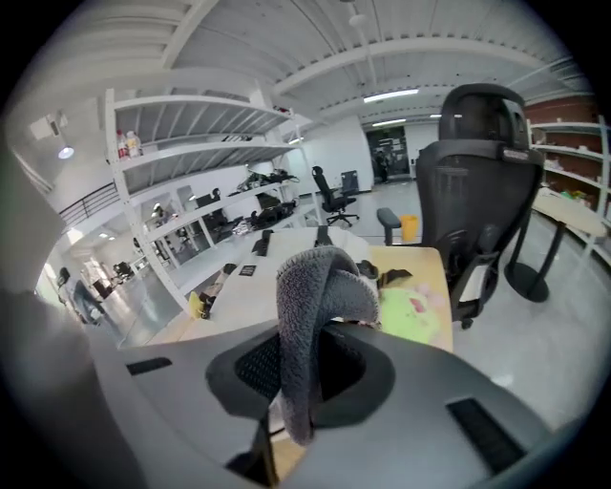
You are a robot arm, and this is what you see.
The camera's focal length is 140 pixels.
### What depth does the camera see the pale green soft toy at pixel (416, 310) at?
~17 cm

### What depth does the camera see the spot at (289, 355) at?
~8 cm

### Relative to the camera, is the spot at (225, 158) nearer than the spot at (241, 346)?
No

